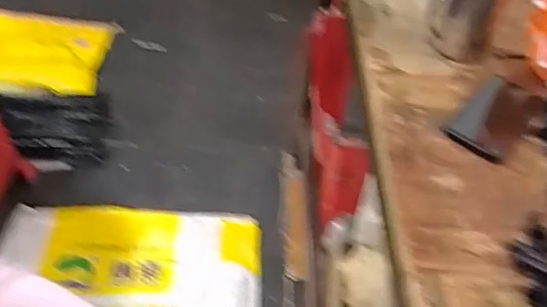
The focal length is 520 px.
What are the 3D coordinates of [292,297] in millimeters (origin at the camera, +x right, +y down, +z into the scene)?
(49, 337, 1229)

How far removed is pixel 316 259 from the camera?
1106mm

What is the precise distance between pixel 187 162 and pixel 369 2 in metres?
0.873

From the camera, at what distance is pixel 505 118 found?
2.341 ft

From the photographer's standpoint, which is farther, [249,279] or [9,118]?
[9,118]

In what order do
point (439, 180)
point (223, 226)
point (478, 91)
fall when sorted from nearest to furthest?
point (439, 180)
point (478, 91)
point (223, 226)

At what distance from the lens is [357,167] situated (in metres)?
1.012

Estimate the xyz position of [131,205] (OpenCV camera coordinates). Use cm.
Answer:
(-35.8, 13.5, 142.3)

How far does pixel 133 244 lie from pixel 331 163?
55.1cm

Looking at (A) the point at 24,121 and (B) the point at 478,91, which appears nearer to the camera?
(B) the point at 478,91

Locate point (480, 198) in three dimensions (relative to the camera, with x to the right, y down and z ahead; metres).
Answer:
(0.209, 0.045, 0.501)

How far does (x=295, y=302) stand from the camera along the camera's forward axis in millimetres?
1214

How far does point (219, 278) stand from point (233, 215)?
18.8 cm

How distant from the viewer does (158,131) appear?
1580 millimetres

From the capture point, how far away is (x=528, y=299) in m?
0.413

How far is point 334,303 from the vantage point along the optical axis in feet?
3.248

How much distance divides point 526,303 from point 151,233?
40.49 inches

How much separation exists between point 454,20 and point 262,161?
943mm

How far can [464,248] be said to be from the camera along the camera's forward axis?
1.494ft

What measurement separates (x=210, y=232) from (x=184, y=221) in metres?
0.070

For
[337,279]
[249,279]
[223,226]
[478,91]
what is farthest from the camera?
[223,226]

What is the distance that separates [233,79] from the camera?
5.869 feet

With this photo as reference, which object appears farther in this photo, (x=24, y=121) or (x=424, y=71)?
(x=24, y=121)
